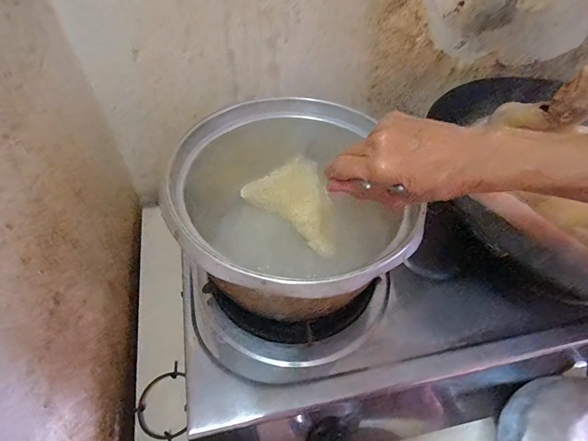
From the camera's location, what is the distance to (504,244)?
447 mm

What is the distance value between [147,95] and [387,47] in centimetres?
38.1

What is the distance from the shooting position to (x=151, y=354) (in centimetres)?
51.6

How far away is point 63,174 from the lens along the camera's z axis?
1.280 feet

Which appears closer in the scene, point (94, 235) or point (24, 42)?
point (24, 42)

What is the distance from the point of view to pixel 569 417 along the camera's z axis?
0.403 metres

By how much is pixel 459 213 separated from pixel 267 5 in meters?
0.376

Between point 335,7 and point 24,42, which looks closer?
point 24,42

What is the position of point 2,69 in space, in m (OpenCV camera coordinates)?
(-0.252, -0.131, 0.308)

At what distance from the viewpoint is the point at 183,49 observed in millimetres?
501

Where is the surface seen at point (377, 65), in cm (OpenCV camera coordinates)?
(13.8, -25.6, 58.5)

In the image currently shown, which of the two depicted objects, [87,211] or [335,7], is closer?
[87,211]

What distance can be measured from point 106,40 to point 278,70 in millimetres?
237

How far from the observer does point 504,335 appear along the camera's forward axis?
0.437m

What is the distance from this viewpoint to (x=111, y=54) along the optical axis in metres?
0.480

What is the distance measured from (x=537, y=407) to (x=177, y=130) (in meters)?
0.627

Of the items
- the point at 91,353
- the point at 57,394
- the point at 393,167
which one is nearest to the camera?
the point at 393,167

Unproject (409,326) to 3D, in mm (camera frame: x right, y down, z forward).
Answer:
(149, 138, 461)

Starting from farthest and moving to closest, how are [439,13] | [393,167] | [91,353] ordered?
[439,13] → [91,353] → [393,167]

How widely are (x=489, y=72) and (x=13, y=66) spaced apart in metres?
0.690

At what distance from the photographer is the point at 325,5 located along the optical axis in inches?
19.20

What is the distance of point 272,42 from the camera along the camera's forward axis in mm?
513

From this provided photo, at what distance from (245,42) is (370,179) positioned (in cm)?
34.7
